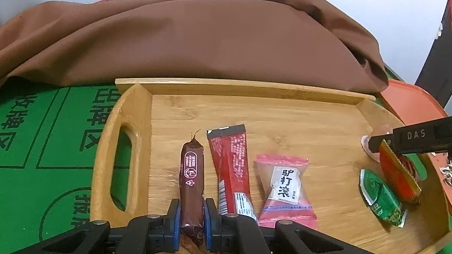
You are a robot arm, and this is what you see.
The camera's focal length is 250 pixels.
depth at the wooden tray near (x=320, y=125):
27.0 cm
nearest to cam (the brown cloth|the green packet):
the green packet
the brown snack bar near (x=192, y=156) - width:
1.4 cm
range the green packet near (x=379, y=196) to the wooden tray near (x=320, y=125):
11.8 cm
